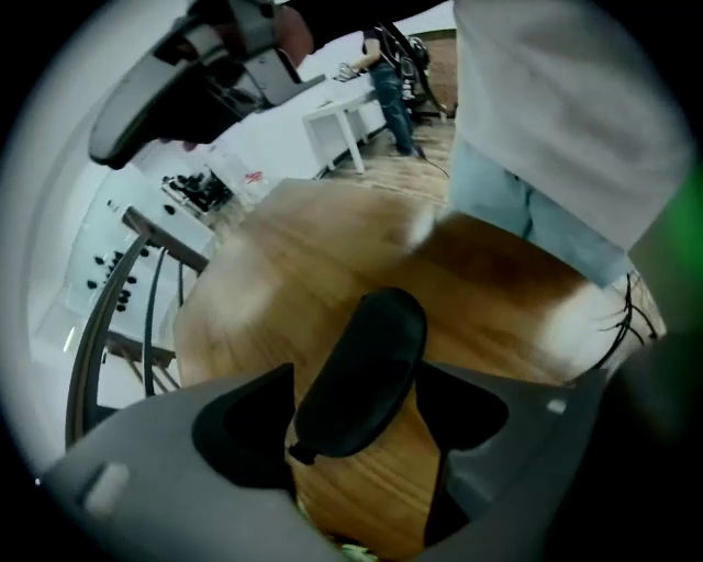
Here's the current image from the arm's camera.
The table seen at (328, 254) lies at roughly 24.4 cm from the camera.
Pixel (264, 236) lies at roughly 33.7 cm from the camera.
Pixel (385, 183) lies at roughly 143.7 cm from the camera.
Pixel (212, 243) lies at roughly 258.7 cm from the camera.
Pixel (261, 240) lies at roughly 33.4 cm from the camera.
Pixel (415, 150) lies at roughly 149.2 cm from the camera.
